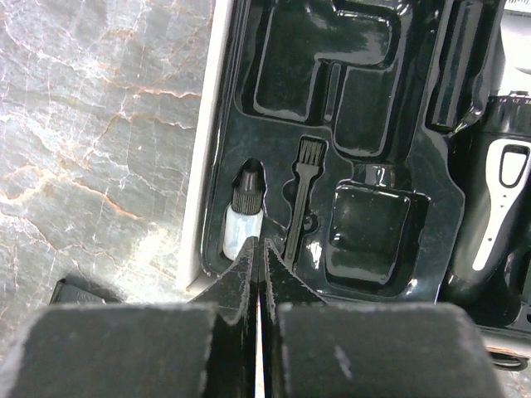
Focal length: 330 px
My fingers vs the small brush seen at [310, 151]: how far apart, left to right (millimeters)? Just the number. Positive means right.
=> 28
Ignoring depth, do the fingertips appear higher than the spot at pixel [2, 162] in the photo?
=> no
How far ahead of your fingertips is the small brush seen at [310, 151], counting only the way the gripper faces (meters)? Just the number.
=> 0.056
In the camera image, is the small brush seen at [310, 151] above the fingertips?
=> yes
